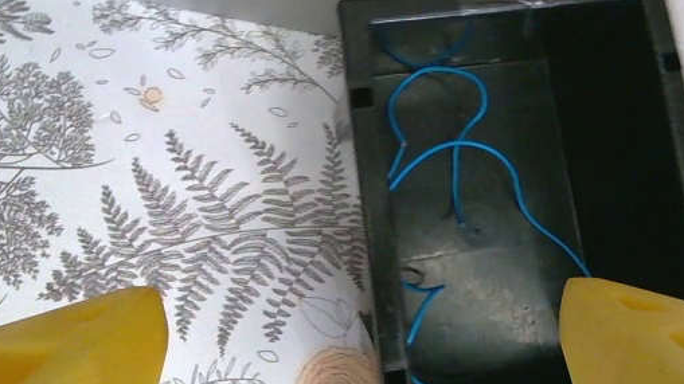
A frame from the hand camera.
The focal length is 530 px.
Query: side-to-side offset of the black bin at (575, 59) from fingertips
A. 9.8 centimetres right
B. 9.8 centimetres left
Result: A
Query: How far forward must the end effector still travel before its fingertips come level with the black bin at (575, 59)?
A. 7.0 centimetres
B. 15.2 centimetres
Result: B
